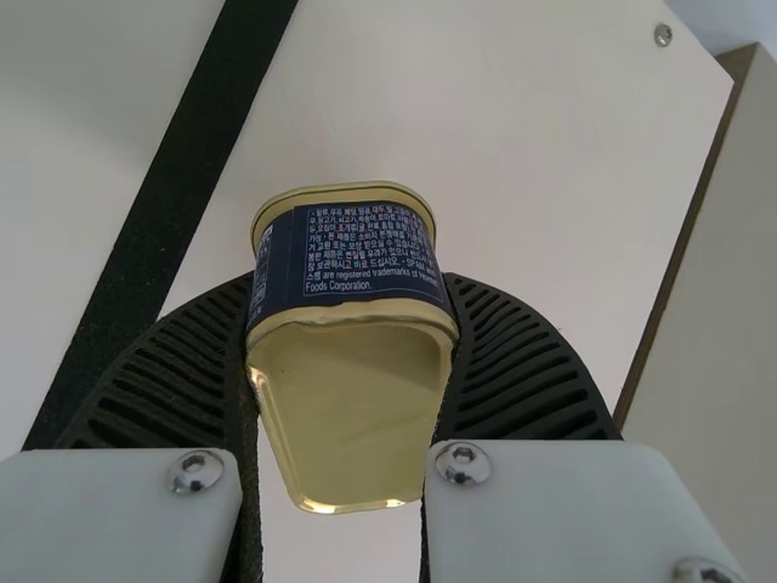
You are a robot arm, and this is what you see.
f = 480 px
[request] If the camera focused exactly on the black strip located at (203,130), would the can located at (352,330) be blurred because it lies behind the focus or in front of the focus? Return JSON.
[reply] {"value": "in front of the focus"}
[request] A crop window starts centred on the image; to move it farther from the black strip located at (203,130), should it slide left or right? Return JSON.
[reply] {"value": "right"}
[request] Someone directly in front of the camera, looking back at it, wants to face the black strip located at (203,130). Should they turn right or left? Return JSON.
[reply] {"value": "right"}
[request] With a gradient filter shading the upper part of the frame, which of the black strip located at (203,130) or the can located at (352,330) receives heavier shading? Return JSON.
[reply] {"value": "the black strip"}
